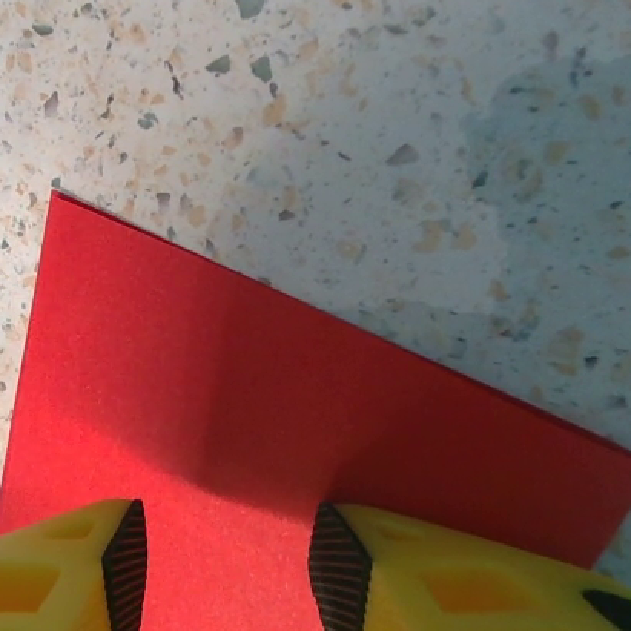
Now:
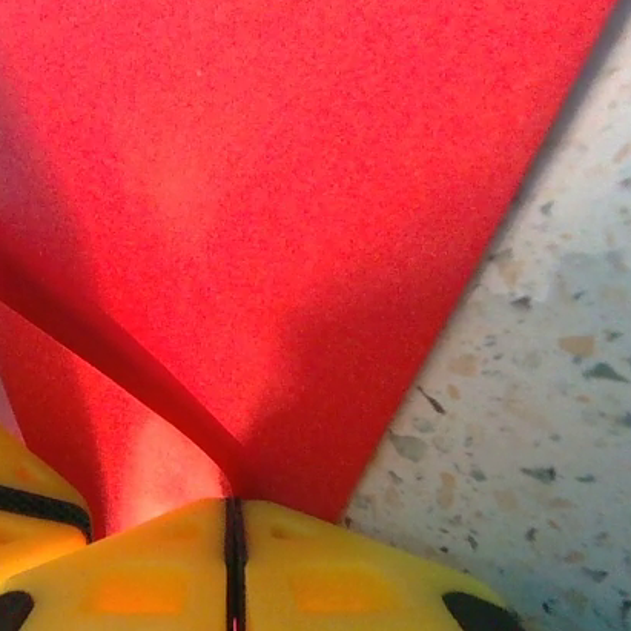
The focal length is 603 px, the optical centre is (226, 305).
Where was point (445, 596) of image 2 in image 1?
on the gripper
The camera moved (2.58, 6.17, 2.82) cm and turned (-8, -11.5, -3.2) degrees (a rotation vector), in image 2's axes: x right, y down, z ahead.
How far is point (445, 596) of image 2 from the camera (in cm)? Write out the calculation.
Match in image 1: it moves with the camera, so can't triangulate
Depth: about 6.1 cm
